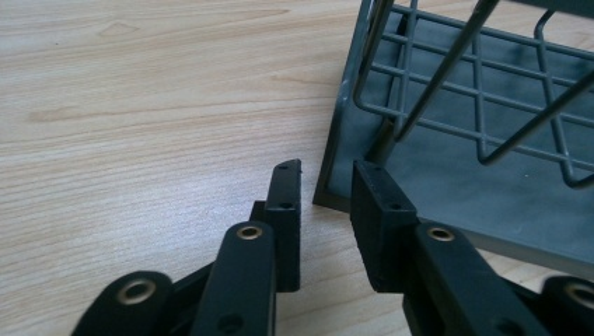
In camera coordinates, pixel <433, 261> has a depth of 2.3 in.
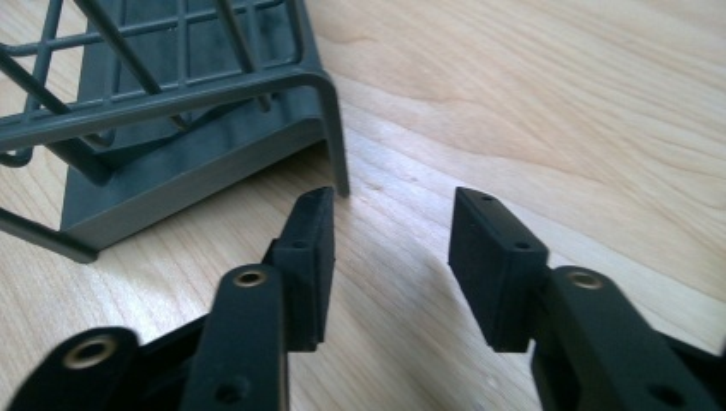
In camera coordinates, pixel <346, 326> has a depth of 4.5 in.
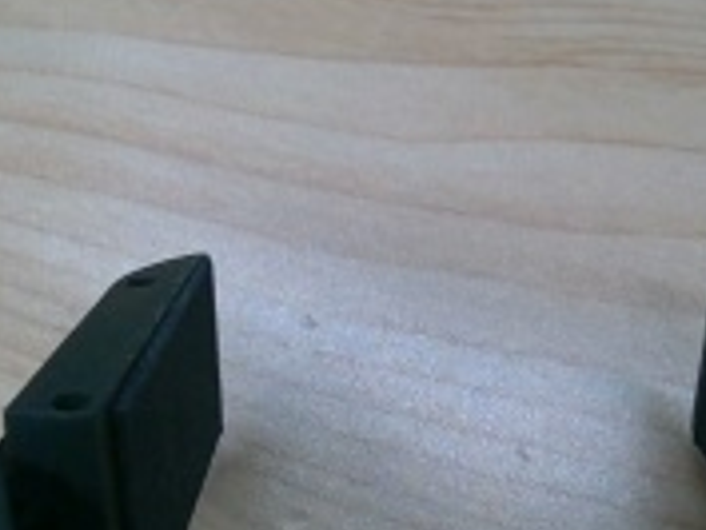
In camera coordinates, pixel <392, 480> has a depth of 4.3 in.
